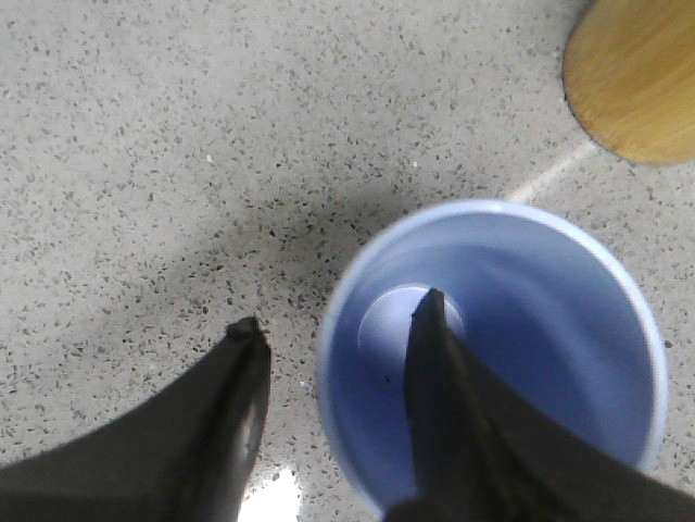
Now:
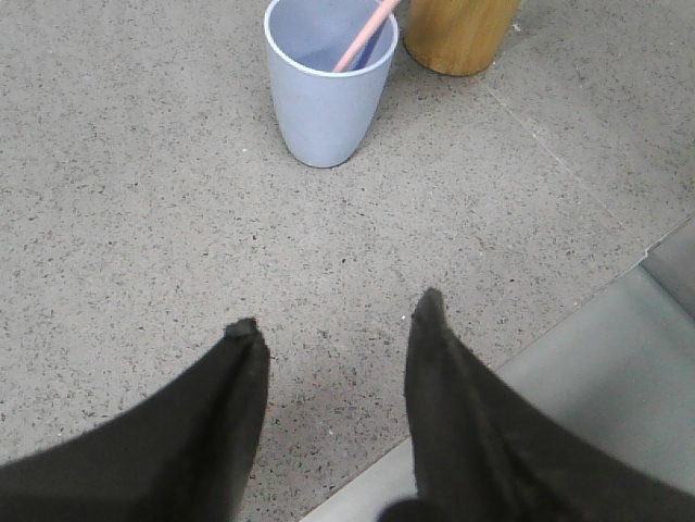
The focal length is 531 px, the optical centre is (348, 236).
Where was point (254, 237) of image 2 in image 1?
out of view
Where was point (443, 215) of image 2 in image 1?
hidden
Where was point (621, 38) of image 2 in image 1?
out of view
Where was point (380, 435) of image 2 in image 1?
out of view
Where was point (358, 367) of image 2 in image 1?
out of view
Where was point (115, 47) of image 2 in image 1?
[22, 155]
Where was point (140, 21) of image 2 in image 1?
[60, 84]
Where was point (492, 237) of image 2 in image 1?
out of view
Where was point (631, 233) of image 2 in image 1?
out of view
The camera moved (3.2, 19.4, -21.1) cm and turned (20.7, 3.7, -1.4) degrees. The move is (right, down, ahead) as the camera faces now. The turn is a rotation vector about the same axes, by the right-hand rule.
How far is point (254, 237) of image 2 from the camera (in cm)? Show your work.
In image 1: out of view, so can't triangulate
Estimated depth ≈ 35.8 cm
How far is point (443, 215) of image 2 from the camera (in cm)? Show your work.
In image 1: hidden, so can't triangulate
Estimated depth ≈ 38.2 cm
